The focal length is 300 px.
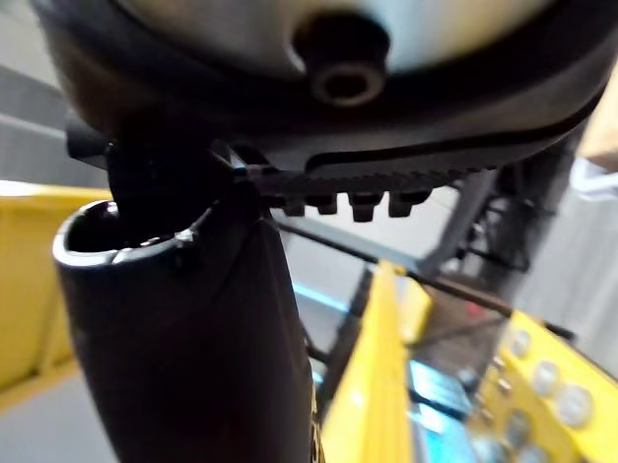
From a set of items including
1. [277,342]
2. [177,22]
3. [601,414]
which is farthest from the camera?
[601,414]

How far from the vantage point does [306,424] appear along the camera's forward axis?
0.249 feet

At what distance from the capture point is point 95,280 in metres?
0.045

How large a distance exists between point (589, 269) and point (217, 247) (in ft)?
4.463

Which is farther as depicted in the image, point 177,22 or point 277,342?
point 277,342

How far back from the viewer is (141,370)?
4.9 centimetres

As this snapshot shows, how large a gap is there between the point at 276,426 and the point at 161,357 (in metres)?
0.031

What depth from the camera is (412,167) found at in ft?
0.219

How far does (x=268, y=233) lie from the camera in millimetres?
63

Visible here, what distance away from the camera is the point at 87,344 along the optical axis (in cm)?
4.8

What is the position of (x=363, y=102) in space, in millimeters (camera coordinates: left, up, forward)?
(-9, 22, 51)

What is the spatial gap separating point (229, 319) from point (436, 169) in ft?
0.179

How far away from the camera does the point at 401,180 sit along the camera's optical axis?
79 millimetres

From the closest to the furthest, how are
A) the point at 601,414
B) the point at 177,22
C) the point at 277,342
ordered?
the point at 177,22, the point at 277,342, the point at 601,414

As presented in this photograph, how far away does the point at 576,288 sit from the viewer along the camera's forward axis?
101.3cm

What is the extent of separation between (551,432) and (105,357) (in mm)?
876

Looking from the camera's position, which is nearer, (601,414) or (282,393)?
(282,393)

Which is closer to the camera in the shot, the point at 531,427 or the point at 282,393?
the point at 282,393

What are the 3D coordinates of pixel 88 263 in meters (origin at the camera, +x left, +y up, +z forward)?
(0.033, -0.005, 0.044)

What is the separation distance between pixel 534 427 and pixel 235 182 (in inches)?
35.53

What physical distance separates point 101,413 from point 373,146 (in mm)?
69

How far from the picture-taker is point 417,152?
0.062 m

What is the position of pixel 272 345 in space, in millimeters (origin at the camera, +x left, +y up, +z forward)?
(8, -24, 62)
